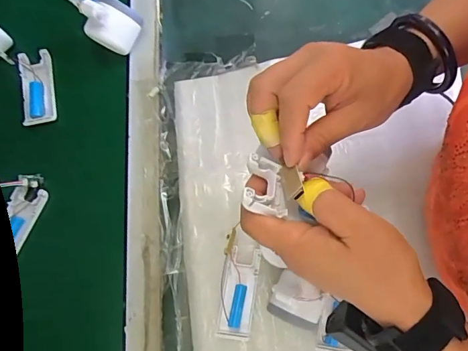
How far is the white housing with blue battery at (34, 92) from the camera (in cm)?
53.5
